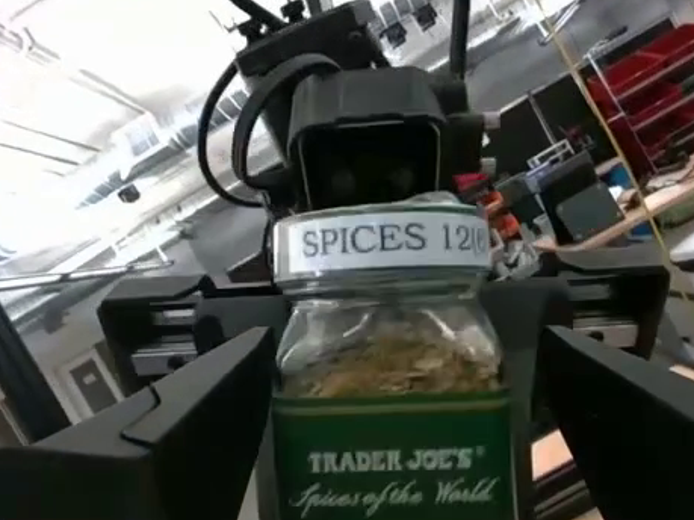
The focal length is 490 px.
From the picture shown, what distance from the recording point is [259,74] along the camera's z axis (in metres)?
0.214

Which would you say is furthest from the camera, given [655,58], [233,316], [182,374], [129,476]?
[655,58]

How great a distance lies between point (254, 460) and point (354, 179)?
0.330 ft

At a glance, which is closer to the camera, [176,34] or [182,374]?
[182,374]

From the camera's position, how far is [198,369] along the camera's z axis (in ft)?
0.268

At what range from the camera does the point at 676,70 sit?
411.6 centimetres

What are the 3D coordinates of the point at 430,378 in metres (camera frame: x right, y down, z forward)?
(0.015, 0.022, 0.090)

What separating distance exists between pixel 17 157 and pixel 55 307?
175.4cm

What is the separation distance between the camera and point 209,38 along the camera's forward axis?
3.486 meters

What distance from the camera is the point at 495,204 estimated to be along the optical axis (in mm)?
2178

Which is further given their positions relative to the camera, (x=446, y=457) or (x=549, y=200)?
(x=549, y=200)

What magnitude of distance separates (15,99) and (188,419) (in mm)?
3871

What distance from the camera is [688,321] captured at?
244.7cm

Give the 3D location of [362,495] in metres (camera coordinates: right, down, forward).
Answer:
(0.003, 0.043, 0.089)

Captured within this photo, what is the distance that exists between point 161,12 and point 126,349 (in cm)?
357.6

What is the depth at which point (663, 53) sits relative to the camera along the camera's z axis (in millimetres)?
4144

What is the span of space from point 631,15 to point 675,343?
11.031 ft

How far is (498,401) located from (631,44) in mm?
5249

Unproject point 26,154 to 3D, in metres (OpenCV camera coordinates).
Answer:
(-2.282, -0.748, 3.509)

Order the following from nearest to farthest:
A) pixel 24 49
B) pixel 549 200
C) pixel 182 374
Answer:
1. pixel 182 374
2. pixel 549 200
3. pixel 24 49

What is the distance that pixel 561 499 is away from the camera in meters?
0.566

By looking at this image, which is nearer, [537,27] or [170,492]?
[170,492]

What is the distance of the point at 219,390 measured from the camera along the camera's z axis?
3.01 inches
